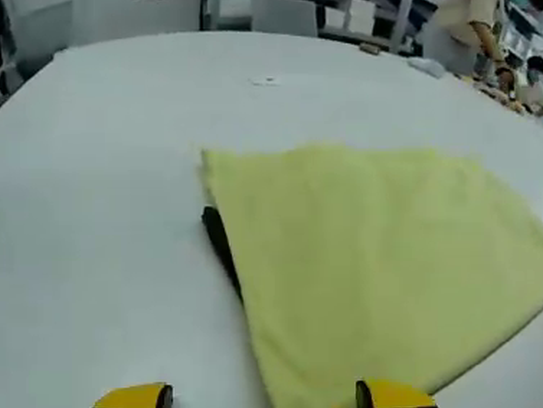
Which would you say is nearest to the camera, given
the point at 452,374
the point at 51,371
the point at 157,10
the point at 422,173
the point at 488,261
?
the point at 51,371

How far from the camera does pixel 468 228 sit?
0.791ft

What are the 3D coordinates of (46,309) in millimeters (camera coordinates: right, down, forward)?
(-131, 56, 134)

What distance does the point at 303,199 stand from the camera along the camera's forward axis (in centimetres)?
22.8

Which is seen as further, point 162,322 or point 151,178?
point 151,178

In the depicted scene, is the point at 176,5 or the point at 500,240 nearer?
the point at 500,240

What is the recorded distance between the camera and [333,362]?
135 mm

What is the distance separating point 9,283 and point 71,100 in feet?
1.102

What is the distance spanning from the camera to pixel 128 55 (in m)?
0.588

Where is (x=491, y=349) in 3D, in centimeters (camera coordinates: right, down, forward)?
(14.9, 9.0, 14.7)

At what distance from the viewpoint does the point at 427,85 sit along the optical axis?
737 mm

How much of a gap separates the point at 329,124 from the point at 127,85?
1.006 ft

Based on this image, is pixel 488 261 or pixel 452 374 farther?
pixel 488 261

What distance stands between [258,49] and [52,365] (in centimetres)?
73.1

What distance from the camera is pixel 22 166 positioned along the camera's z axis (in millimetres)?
237

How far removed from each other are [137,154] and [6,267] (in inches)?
6.02

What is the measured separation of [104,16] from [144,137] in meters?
2.426

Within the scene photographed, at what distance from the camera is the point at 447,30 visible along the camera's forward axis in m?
1.200

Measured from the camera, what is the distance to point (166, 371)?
12.4cm

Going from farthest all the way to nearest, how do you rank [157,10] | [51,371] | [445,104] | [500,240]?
[157,10] > [445,104] > [500,240] > [51,371]

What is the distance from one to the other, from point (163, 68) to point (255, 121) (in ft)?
0.923

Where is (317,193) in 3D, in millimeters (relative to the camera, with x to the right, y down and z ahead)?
(36, -8, 237)

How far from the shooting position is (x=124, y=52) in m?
0.614
